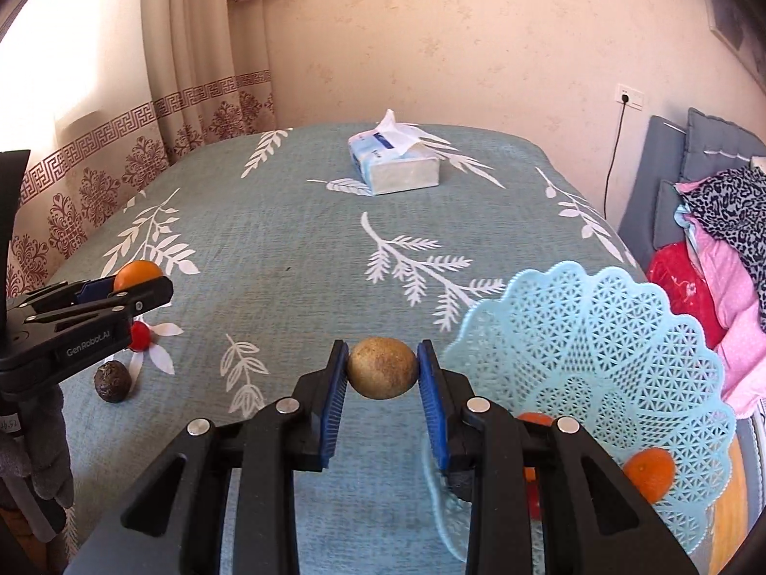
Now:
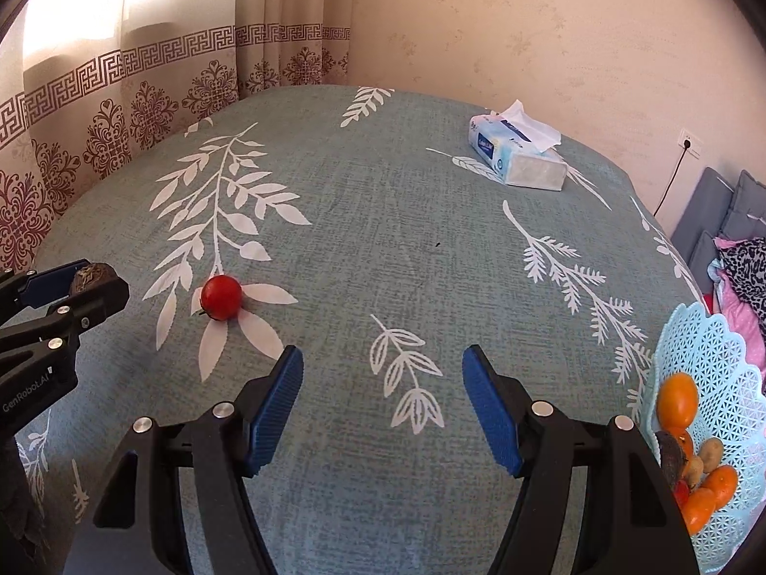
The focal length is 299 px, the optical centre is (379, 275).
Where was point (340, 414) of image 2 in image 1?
[198, 405]
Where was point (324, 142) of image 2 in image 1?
[223, 197]
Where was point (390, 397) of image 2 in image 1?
[230, 392]
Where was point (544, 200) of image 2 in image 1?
[412, 200]
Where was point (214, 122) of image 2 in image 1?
[147, 194]
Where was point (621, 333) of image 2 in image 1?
hidden
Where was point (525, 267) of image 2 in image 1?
[367, 271]
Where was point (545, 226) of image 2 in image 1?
[404, 226]
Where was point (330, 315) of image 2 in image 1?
[201, 338]
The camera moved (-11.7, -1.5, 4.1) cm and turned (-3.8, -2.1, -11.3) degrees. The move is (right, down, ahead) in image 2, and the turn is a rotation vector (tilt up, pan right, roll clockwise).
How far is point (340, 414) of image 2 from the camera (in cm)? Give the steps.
Same point in image 1: (198, 405)
Lens distortion: too large to triangulate
Estimated depth ≈ 13.9 cm
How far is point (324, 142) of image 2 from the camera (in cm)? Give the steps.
Same point in image 1: (223, 197)
Lens distortion: too large to triangulate
Estimated depth ≈ 34.3 cm
